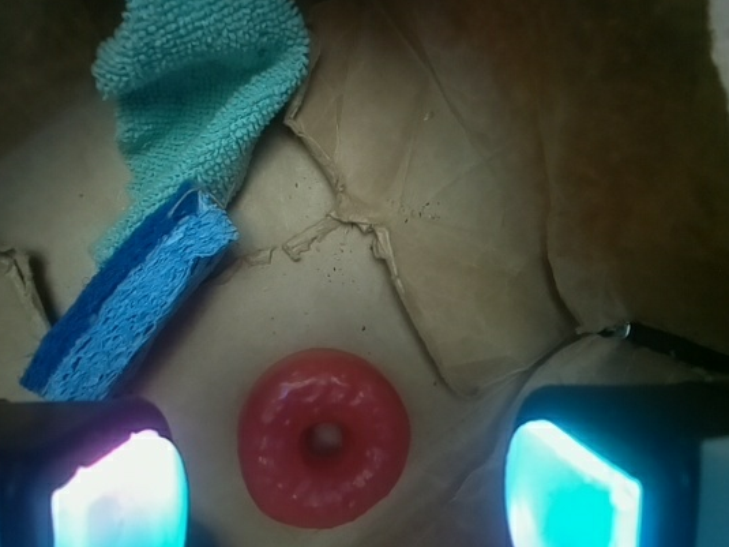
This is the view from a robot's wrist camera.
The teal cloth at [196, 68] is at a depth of 12.2 centimetres.
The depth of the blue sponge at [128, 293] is 11.5 centimetres.
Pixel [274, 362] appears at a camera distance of 15.5 centimetres.
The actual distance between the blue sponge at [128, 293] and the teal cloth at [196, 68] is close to 6.6 centimetres.
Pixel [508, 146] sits 16.7 centimetres from the camera.
